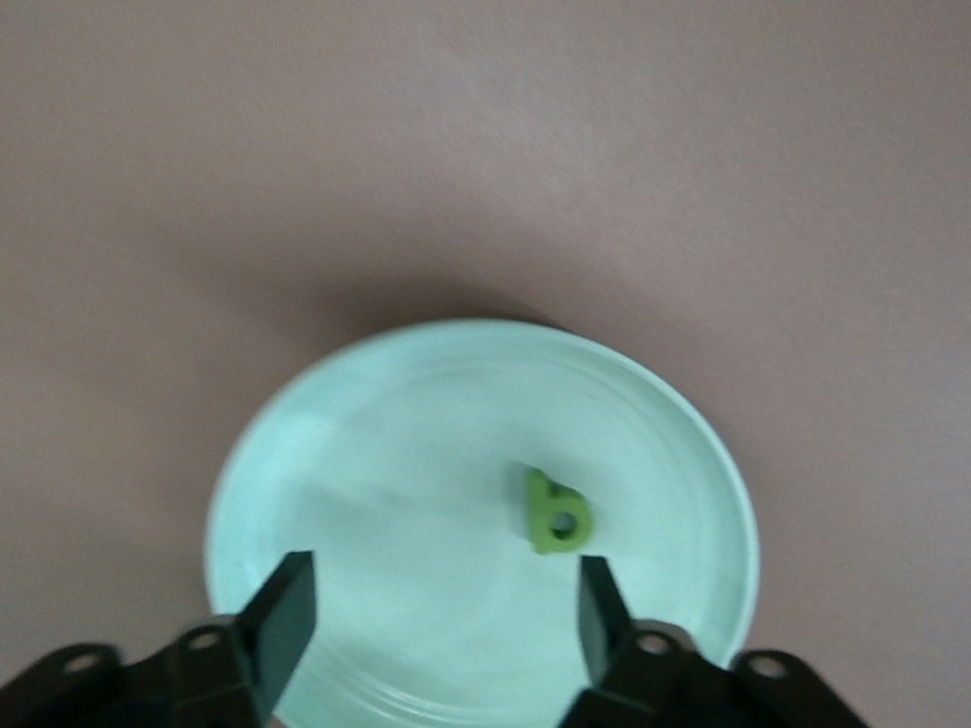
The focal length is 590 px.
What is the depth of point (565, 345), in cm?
19.3
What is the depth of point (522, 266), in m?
0.209
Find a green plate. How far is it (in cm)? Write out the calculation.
Location: (386, 463)
Edge pixels: (210, 524), (753, 524)
Apparent span = 753 - 210 = 543 px
Actual span ≈ 19.0 cm
Depth = focal length * actual span / apparent span = 590 * 19.0 / 543 = 20.6 cm
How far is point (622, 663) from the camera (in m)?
0.105
